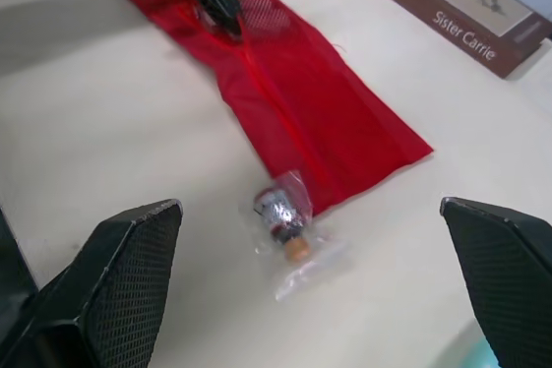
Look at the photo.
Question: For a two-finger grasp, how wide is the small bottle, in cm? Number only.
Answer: 2.9

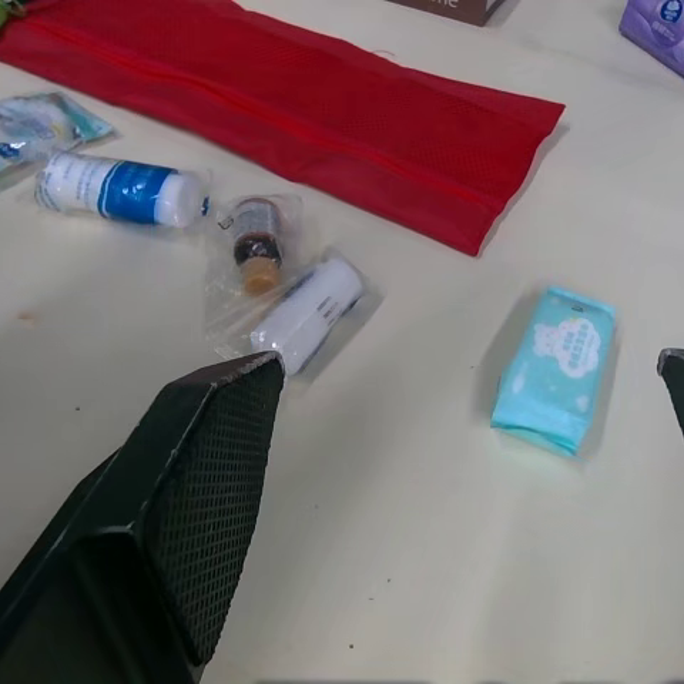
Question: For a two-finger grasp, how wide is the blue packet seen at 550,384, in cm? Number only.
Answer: 4.4

